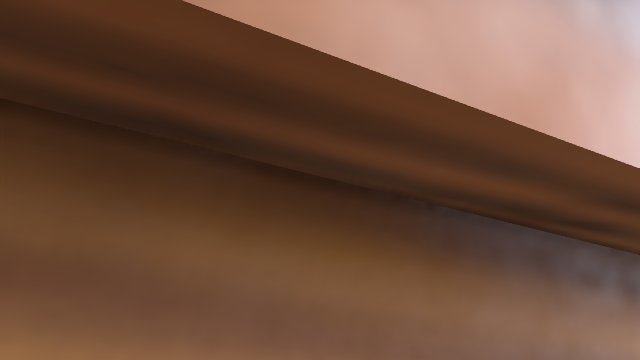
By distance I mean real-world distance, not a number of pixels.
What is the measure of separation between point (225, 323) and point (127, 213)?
4.8 cm

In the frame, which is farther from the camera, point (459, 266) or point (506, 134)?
point (459, 266)

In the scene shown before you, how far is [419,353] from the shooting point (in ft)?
0.71

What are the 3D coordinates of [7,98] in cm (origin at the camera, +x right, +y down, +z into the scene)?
(-8.7, -2.3, 15.4)

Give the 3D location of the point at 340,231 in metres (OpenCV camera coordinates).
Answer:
(0.008, 0.019, 0.205)

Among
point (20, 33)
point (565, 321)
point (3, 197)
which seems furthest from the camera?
point (565, 321)

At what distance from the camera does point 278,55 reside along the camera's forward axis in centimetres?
9.3

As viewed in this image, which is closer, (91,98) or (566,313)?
(91,98)

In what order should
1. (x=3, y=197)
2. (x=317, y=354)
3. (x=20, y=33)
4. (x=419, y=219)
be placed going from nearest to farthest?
1. (x=20, y=33)
2. (x=3, y=197)
3. (x=317, y=354)
4. (x=419, y=219)

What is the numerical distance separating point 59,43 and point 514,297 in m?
0.21

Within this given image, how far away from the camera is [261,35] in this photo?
86mm

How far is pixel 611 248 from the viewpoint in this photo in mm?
282

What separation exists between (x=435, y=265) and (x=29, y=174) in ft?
0.49

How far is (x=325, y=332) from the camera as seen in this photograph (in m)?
0.20

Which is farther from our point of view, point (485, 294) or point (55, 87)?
point (485, 294)

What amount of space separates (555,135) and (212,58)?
0.234 feet

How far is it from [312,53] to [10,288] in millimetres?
115

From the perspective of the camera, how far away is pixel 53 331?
0.513 feet

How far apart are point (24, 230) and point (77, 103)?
4.0cm

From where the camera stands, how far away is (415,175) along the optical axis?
17.5 centimetres

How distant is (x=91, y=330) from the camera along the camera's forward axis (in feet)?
0.53

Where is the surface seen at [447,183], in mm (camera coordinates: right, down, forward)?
(41, 1, 180)

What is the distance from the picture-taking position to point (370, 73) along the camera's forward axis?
95 millimetres
